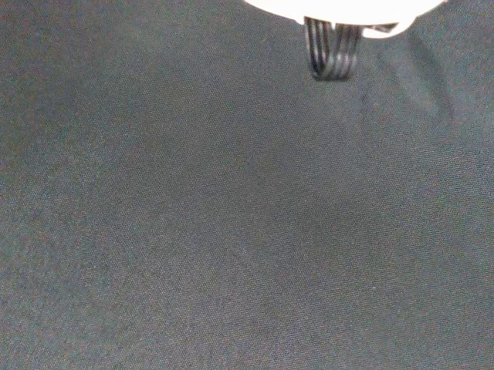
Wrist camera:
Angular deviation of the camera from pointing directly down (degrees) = 6
